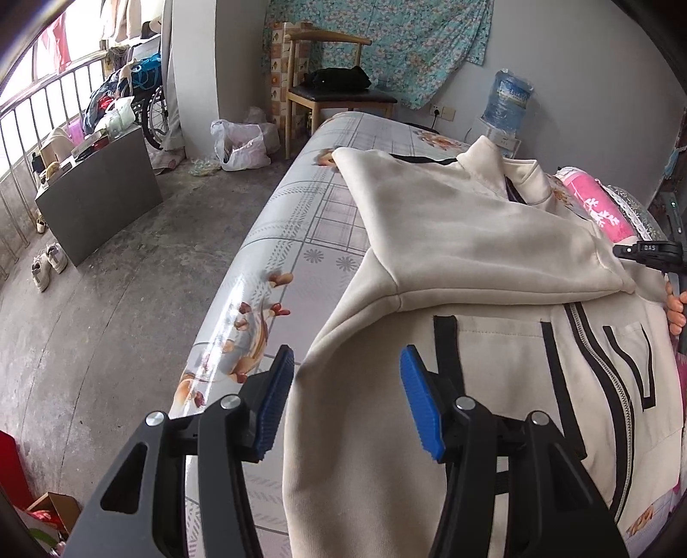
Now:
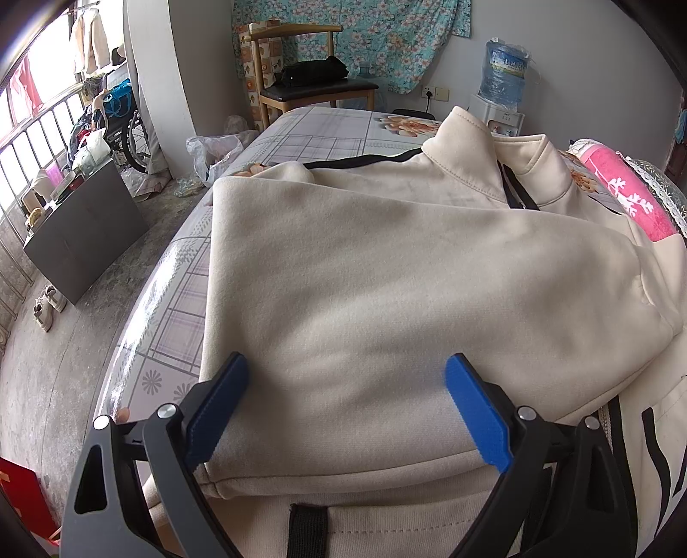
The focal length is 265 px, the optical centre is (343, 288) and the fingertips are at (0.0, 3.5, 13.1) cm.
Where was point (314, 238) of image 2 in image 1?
[411, 192]
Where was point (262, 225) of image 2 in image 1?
[383, 179]
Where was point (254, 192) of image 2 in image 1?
[373, 160]
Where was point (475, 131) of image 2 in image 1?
[493, 152]
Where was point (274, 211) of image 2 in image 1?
[386, 174]
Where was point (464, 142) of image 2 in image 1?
[485, 158]
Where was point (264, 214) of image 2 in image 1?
[382, 174]
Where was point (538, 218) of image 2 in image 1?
[527, 208]
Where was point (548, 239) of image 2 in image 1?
[533, 219]
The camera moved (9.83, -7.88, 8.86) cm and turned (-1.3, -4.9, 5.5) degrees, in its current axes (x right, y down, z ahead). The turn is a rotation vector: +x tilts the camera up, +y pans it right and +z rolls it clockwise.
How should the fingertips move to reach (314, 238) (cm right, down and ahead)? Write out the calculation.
Match in image 1: (411, 192)
Lens distortion: too large to triangulate
Estimated depth ~ 13.7 cm
Right of the camera ~ -1.6 cm
Down from the camera ~ -2.7 cm
From the fingertips = (right, down, depth) - fingertips = (-1.6, -2.7, 13.7) - (0.0, 3.5, 13.1) = (-1.6, -6.2, 0.6) cm
Between the fingers? no
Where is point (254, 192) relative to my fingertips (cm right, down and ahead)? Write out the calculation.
Match in image 1: (373, 160)
Lens distortion: too large to triangulate
Estimated depth ~ 14.7 cm
Right of the camera ~ -5.4 cm
Down from the camera ~ -5.8 cm
From the fingertips = (right, down, depth) - fingertips = (-5.4, -5.8, 14.7) - (0.0, 3.5, 13.1) = (-5.4, -9.3, 1.6) cm
Between the fingers? no
